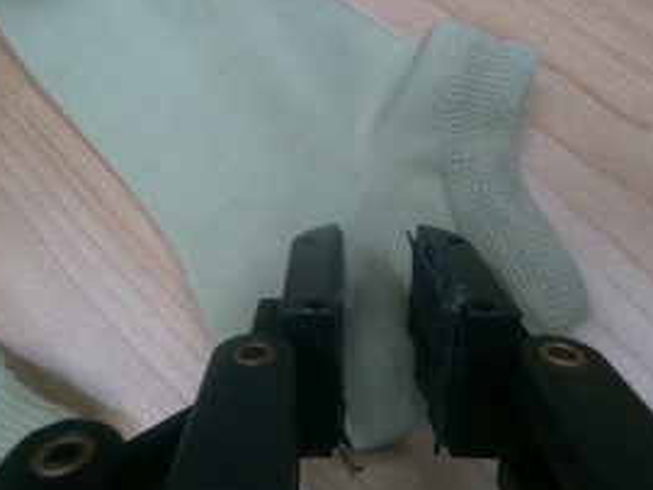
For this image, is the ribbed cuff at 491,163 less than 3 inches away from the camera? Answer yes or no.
No.

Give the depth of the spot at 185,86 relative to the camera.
About 4.7 inches.

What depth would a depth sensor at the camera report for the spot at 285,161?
About 4.2 inches.

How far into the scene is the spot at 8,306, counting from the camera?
About 4.8 inches.

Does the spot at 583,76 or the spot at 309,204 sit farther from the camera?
The spot at 583,76.

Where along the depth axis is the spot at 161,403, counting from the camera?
About 4.4 inches.

